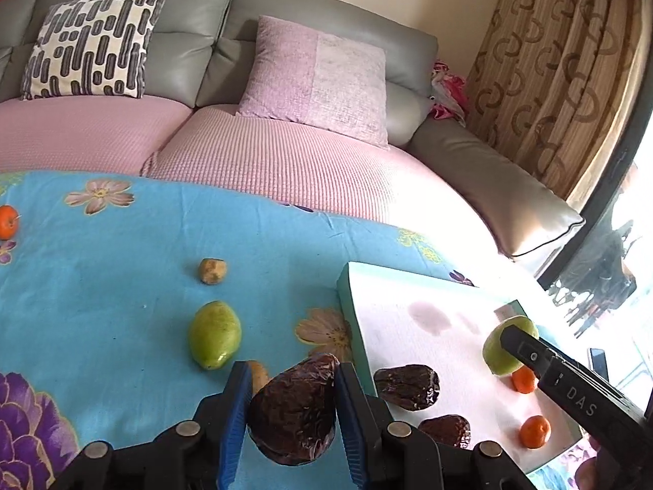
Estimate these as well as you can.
Q: Of the orange at column 535, row 433 and the dark wrinkled date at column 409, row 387, how many sit further left in the photo than the dark wrinkled date: one or none?
A: none
Q: To tow the dark wrinkled date over to the small brown fruit at column 212, row 271, which way should the robot drag it, right or left?
A: left
Q: Reading the image line by line, starting at the top like a page of text, which of the small brown fruit at column 212, row 271 or the dark wrinkled date comes later?
A: the dark wrinkled date
Q: With a barrier placed midway between the orange at column 535, row 433 and the small brown fruit at column 212, row 271, which side of it in the image, right or left, would the arm reach to grab the small brown fruit at column 212, row 271?
A: left
